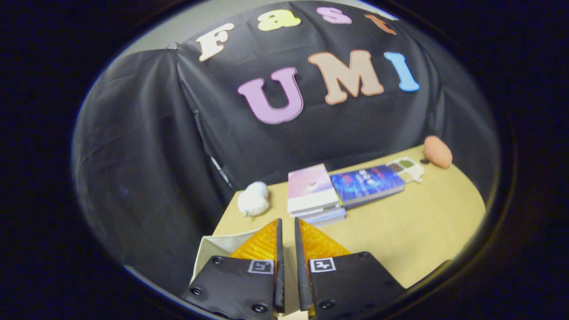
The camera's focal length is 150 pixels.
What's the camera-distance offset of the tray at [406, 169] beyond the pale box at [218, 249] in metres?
0.183 metres
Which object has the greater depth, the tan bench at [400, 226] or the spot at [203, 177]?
the spot at [203, 177]
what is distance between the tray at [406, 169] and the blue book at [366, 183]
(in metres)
0.260 metres
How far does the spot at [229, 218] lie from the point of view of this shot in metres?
0.602 metres
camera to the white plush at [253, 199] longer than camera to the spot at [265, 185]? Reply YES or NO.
NO
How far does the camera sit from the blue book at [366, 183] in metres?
0.472 metres
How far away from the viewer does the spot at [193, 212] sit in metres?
0.599 metres
